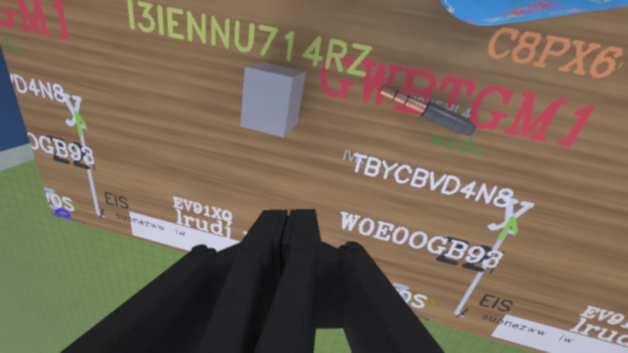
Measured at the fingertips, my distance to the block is 0.078 m.
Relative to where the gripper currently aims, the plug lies 0.081 m to the right and 0.054 m up.
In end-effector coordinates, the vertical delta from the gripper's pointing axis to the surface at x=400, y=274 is 0.078 m down.
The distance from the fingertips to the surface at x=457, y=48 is 0.139 m.
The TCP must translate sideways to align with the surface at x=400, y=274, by 0.083 m to the right.
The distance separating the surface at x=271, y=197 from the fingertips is 0.102 m.
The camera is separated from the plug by 0.168 m.
